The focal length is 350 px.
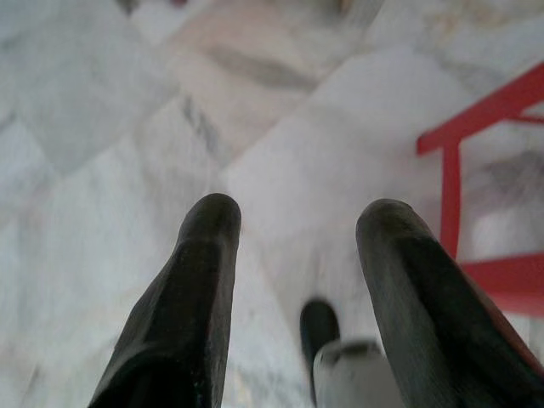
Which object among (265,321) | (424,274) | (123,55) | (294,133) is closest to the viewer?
(424,274)

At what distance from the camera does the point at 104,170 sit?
727 millimetres

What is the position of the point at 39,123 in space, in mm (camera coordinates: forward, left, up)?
(797, 547, 190)

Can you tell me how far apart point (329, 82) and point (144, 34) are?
461 mm

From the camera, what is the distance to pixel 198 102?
29.33 inches

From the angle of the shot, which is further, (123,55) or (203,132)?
(123,55)

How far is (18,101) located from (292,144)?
2.204 ft

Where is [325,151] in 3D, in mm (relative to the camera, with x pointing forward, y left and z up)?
(702, -103, 109)

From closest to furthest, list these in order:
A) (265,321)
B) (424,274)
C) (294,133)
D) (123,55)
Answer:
(424,274) < (265,321) < (294,133) < (123,55)

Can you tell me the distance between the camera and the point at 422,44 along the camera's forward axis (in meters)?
0.760

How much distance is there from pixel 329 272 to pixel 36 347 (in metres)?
0.578

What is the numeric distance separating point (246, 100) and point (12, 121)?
56.2 centimetres

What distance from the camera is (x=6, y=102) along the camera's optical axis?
82.2 centimetres

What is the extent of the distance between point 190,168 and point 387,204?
0.647m

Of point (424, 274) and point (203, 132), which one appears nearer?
point (424, 274)

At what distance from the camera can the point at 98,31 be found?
2.754 feet

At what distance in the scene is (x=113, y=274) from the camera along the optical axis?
0.677m

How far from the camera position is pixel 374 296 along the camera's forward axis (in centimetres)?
9.3

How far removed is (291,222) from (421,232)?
598 mm

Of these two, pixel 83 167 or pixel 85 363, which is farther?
pixel 83 167

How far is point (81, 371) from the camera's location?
0.649 m

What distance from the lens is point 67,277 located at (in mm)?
681

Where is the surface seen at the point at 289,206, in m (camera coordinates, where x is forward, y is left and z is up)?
(0.684, -0.029, -0.002)
